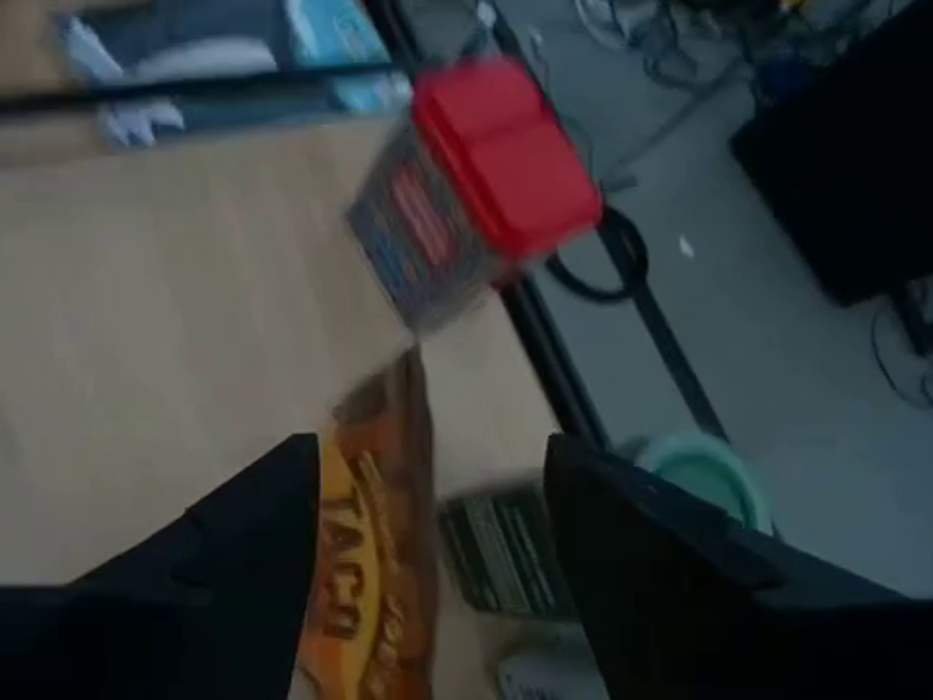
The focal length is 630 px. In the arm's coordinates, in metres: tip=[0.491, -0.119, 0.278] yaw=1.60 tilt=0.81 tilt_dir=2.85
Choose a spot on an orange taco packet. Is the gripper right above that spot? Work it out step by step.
Orange taco packet: at (366, 545)
Where the gripper would land: (414, 472)
Gap right in the picture ≈ -0.003 m
Gap up in the picture ≈ -0.011 m
Picture right, in the arm's axes = (cos(yaw), sin(yaw)) = (cos(1.60), sin(1.60)) = (-0.029, 1.000)
Picture up, in the arm's axes = (-sin(yaw), cos(yaw)) = (-1.000, -0.029)
Move = gap right · picture right + gap up · picture up = -0.003 · (-0.029, 1.000) + (-0.011) · (-1.000, -0.029) = (0.011, -0.003) m
Target = tip + move = (0.491, -0.119) + (0.011, -0.003) = (0.502, -0.122) m
Distance to move = √(0.011² + (-0.003)²) = 0.011 m
Lined up (within 0.02 m)? 0.011 < 0.02, so yes
